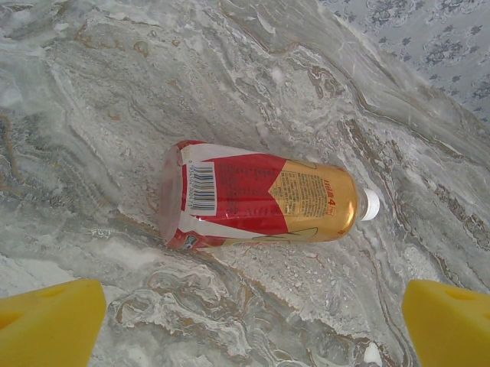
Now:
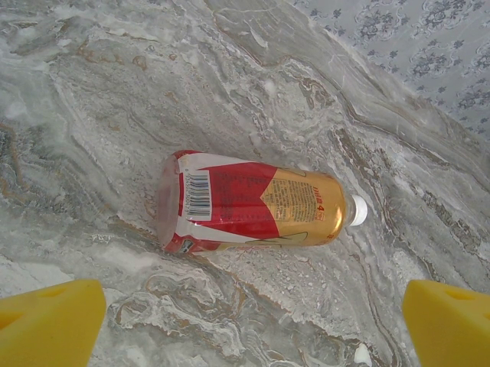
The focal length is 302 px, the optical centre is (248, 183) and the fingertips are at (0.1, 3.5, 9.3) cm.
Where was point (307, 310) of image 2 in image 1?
[315, 307]
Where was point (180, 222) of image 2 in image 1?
[183, 217]
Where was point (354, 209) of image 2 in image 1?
[365, 203]
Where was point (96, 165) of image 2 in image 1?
[95, 156]
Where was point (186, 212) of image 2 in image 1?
[189, 207]
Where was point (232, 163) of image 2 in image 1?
[238, 154]
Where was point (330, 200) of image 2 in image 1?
[341, 194]
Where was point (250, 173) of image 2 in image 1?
[258, 165]
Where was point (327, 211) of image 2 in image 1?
[338, 205]
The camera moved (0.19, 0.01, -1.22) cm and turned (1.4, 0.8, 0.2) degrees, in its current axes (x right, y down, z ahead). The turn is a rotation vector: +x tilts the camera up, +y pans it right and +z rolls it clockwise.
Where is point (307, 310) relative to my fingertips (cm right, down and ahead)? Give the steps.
Match in image 1: (315, 307)
Lens distortion: small
Without the rotation = (315, 307) rotated by (-1.4, -0.8, -0.2) degrees = (312, 315)
Shift in x = 312 - 307 = 5 px, too small to triangulate
Depth: about 26.6 cm
Right of the camera = (x - centre x) * depth / focal length = (307 - 248) * 26.6 / 302 = 5.2 cm
Down from the camera = (y - centre y) * depth / focal length = (310 - 183) * 26.6 / 302 = 11.2 cm
From the fingertips = (right, down, depth) - fingertips = (5.2, 11.2, 26.6) - (0.1, 3.5, 9.3) = (5.1, 7.7, 17.3) cm
If I closed now, would that point be between the fingertips? no
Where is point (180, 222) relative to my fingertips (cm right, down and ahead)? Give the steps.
Match in image 1: (183, 217)
Lens distortion: small
Without the rotation = (183, 217) rotated by (-1.4, -0.8, -0.2) degrees = (178, 225)
Shift in y = 225 - 222 = 3 px, too small to triangulate
Depth: about 18.1 cm
Right of the camera = (x - centre x) * depth / focal length = (180 - 248) * 18.1 / 302 = -4.1 cm
Down from the camera = (y - centre y) * depth / focal length = (222 - 183) * 18.1 / 302 = 2.3 cm
From the fingertips = (right, down, depth) - fingertips = (-4.1, 2.3, 18.1) - (0.1, 3.5, 9.3) = (-4.2, -1.2, 8.8) cm
If I closed now, would that point be between the fingertips? no
